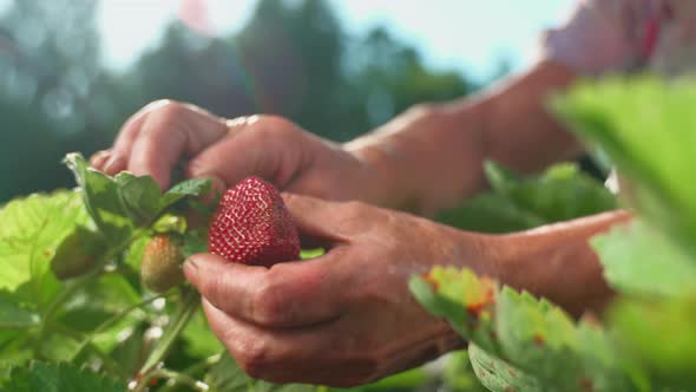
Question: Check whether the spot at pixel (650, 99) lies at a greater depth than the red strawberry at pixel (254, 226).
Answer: No.

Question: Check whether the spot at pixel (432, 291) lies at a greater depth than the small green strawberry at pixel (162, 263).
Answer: No.

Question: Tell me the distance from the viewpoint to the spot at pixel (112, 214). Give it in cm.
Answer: Roughly 53.7 cm.

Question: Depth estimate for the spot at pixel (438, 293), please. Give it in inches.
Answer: Roughly 14.7 in.

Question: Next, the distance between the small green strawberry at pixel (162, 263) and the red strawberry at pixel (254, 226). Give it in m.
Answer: Roughly 0.051 m.

